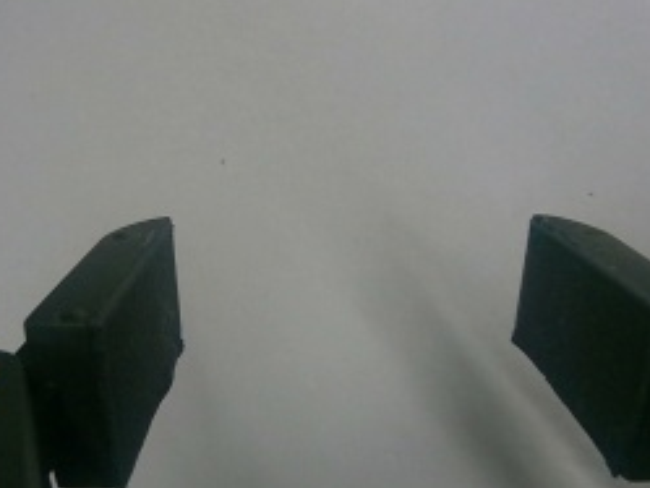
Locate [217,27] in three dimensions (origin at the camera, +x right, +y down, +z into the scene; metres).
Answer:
(-0.041, -0.083, 0.219)

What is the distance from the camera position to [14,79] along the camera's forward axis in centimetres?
23.5

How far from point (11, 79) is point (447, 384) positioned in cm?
21.4

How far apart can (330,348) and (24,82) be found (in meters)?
0.176

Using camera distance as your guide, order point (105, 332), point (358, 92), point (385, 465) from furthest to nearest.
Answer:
1. point (358, 92)
2. point (385, 465)
3. point (105, 332)

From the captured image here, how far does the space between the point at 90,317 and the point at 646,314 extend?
0.235 feet

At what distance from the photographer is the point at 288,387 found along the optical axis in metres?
0.153

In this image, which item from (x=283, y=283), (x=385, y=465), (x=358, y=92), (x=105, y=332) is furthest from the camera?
(x=358, y=92)

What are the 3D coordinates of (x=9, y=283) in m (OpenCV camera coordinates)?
(-0.108, 0.013, 0.191)

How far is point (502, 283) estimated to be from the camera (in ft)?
0.498

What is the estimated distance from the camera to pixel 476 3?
0.194m

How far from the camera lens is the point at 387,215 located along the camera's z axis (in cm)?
16.8

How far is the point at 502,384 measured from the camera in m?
0.141

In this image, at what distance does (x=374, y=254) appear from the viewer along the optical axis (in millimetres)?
164

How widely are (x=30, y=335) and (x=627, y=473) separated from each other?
0.273 feet

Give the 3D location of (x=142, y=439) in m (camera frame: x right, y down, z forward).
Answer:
(-0.028, 0.030, 0.084)

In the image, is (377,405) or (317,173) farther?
(317,173)

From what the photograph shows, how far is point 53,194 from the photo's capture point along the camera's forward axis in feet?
0.667

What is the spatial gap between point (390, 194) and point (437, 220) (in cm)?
1.7

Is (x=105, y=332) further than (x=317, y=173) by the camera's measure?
No

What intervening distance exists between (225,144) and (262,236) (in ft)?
0.129

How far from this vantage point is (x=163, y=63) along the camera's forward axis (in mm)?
218
